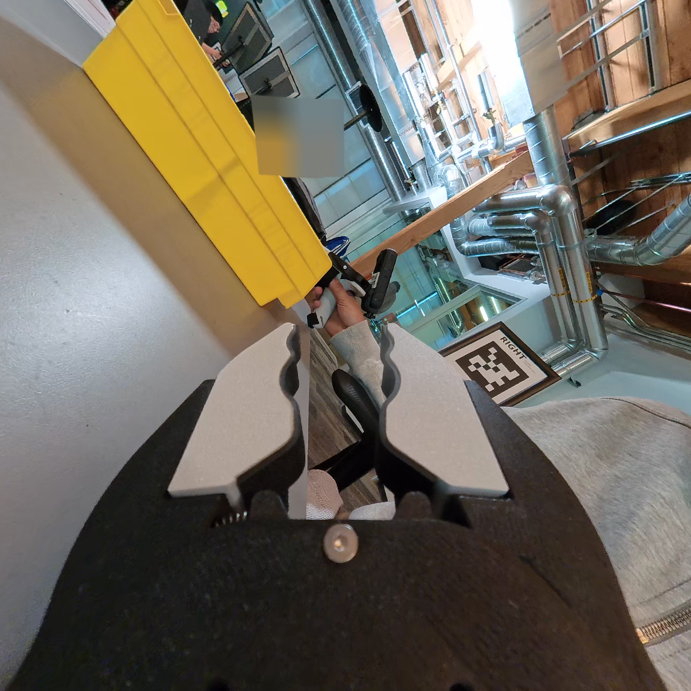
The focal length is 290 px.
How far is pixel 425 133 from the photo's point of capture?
4.020 meters

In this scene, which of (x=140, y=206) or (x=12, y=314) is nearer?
(x=12, y=314)

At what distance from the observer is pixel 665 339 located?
2486 millimetres

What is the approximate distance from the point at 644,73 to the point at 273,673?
3629 mm

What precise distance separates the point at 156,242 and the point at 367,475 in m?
2.344

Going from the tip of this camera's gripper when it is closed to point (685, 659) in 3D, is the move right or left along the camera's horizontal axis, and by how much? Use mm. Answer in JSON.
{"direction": "right", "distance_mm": 195}

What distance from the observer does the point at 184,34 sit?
0.831ft

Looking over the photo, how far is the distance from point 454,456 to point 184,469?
0.205ft

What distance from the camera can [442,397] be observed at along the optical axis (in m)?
0.085

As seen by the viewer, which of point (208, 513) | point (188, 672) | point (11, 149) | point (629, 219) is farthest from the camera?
point (629, 219)

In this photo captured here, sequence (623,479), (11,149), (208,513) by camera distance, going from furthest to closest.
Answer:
(623,479) > (11,149) > (208,513)

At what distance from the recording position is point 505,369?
872 millimetres

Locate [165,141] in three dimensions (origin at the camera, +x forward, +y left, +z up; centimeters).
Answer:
(28.6, 17.8, 20.1)

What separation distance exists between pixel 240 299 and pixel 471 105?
461.9cm

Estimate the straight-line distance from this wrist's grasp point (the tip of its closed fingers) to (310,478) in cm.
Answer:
28.5

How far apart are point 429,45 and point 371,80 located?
94.7cm

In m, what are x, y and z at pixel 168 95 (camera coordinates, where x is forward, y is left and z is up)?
(0.271, 0.165, 0.234)

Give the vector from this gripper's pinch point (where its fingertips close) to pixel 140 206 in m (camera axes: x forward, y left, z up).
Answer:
(0.081, 0.158, 0.099)

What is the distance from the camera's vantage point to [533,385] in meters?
0.835

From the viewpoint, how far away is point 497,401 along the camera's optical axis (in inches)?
32.28

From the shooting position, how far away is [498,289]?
11.931ft

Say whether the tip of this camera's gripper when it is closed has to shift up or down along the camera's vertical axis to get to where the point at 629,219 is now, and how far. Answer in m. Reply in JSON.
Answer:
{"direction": "up", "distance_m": 1.108}

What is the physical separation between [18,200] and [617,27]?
3.661m

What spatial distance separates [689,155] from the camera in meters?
2.138

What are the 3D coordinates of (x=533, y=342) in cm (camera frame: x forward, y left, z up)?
(322.5, -208.8, 3.4)

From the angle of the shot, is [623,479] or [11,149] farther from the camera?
[623,479]
